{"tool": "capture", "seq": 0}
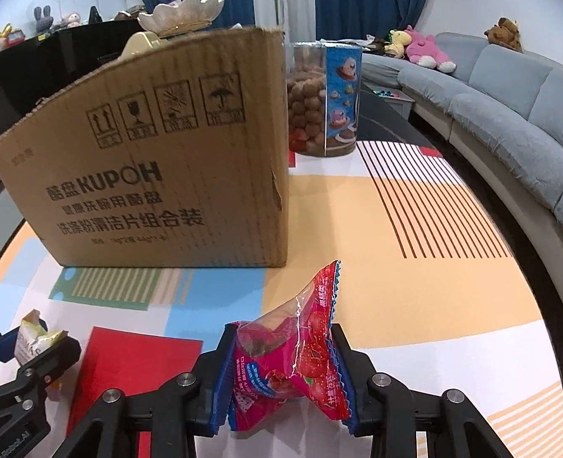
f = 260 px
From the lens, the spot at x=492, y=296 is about 15.0 cm away.
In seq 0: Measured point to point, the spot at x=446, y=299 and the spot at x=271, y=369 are 14.1 cm apart.
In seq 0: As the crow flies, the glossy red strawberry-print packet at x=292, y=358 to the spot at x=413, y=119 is 182.7 cm.
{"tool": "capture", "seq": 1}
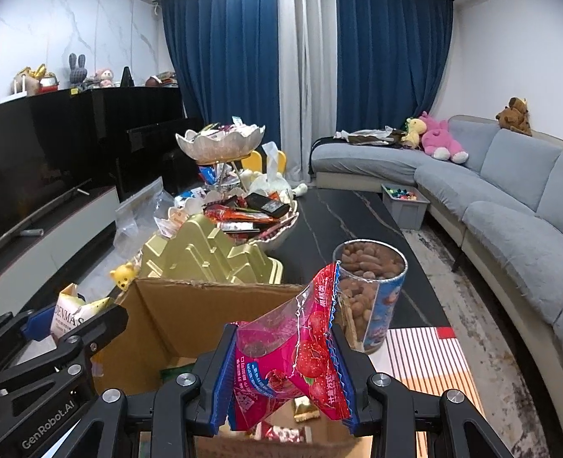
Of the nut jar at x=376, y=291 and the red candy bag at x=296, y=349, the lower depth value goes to the red candy bag.
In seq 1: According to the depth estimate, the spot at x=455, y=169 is 150.5 cm from the camera.
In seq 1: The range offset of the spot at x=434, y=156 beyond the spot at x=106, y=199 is 41.6 cm.
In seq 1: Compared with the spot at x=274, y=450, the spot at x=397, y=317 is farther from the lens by 27.3 cm.
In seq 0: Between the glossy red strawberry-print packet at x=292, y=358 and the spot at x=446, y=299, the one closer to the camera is the glossy red strawberry-print packet at x=292, y=358.
